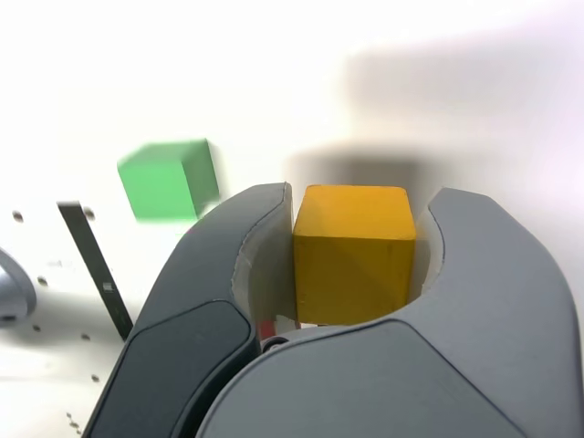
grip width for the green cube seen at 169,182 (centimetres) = 5.5
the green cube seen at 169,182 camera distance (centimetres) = 19.8
